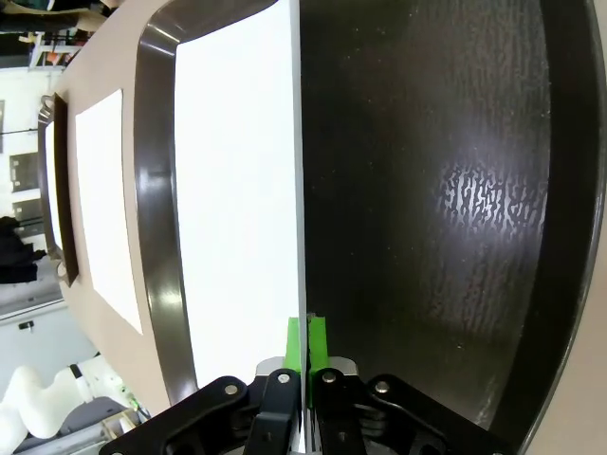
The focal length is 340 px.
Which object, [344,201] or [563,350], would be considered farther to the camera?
[344,201]

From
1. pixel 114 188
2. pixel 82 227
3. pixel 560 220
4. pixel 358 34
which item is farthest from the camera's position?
pixel 82 227

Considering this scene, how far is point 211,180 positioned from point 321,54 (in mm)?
107

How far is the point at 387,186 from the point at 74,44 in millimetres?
3211

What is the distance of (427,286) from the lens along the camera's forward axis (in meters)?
0.142

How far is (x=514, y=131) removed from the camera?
0.104 m

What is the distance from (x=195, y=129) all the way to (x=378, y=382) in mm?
197

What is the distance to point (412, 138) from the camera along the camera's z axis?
133 millimetres

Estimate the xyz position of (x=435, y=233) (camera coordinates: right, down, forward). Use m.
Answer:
(0.054, -0.001, 0.135)

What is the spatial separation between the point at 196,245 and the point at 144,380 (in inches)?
12.68

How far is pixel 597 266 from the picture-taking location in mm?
93

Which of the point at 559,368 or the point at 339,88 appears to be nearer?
the point at 559,368

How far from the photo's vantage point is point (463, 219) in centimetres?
12.6

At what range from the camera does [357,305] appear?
168 mm

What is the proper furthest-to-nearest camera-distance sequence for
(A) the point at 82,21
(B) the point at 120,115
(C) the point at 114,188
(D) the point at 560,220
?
(A) the point at 82,21 > (C) the point at 114,188 > (B) the point at 120,115 > (D) the point at 560,220

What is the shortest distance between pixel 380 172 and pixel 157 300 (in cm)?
21.5

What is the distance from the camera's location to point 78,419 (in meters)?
3.388

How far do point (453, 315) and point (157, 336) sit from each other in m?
0.246

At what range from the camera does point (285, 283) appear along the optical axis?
0.185m

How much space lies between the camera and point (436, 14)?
0.110 m

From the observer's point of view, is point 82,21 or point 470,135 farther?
point 82,21

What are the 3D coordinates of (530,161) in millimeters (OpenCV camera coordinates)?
(82, -27, 103)

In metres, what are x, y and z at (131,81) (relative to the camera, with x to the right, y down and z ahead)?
(-0.177, -0.159, 0.290)
